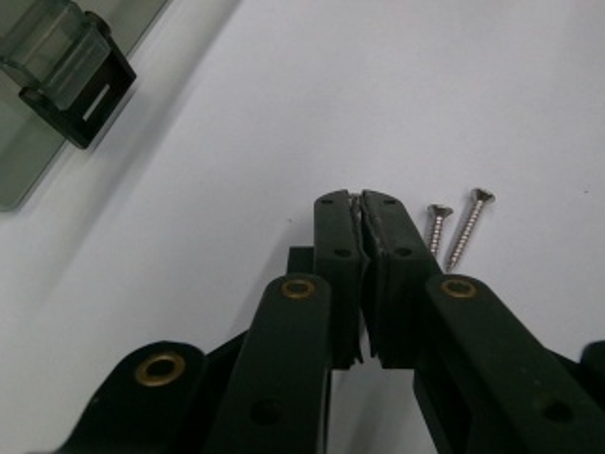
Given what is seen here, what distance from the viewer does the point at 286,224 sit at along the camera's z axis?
113mm

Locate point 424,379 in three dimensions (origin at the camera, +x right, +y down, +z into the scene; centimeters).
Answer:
(2.2, 2.8, 7.3)

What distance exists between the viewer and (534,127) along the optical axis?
12.1 centimetres

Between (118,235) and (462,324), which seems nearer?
(462,324)

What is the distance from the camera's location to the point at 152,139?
0.122m

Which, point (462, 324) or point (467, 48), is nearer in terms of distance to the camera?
point (462, 324)

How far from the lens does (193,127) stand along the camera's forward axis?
12.3cm

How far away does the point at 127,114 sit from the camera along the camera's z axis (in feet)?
0.407

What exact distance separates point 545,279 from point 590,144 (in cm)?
4.7

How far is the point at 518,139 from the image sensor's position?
0.393ft

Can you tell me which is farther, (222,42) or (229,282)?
(222,42)

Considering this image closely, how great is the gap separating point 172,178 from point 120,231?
2.0 cm

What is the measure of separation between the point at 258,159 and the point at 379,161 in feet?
0.115

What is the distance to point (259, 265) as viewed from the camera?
0.358 feet

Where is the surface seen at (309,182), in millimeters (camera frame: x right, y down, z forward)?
(2, -13, 116)

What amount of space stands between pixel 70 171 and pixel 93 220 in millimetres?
17

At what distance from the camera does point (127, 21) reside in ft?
0.399

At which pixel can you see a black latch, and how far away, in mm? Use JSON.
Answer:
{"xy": [86, 93], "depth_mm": 106}
